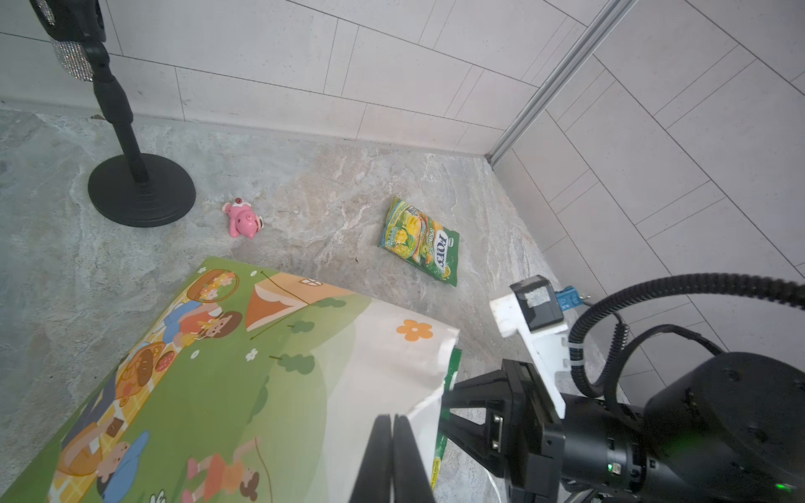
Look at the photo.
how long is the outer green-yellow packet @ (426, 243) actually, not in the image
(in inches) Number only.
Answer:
6.7
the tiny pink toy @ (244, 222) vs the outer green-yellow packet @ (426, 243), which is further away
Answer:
outer green-yellow packet
